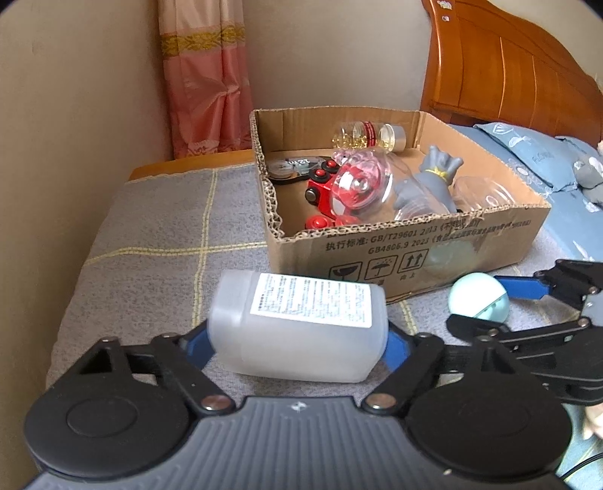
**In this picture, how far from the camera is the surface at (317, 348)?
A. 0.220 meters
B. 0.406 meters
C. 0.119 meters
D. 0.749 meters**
C

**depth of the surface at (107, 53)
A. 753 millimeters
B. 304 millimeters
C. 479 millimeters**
B

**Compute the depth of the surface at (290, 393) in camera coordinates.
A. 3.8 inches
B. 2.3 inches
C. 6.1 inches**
C

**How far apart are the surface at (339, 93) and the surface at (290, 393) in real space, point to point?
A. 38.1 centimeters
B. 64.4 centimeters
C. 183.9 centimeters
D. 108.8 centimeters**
D

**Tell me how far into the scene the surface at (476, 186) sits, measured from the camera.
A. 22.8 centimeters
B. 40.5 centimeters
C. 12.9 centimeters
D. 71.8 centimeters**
A

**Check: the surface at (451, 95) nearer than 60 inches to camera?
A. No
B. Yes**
B

